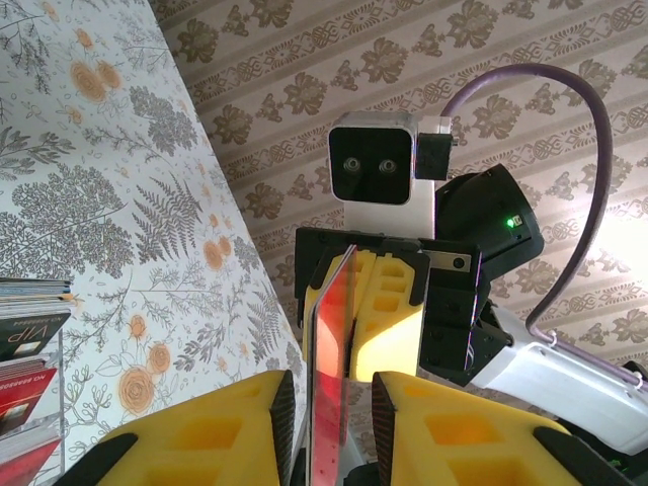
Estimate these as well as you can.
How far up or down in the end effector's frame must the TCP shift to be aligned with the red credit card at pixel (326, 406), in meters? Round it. down: 0.03 m
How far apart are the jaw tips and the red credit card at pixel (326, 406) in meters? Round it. about 0.04 m
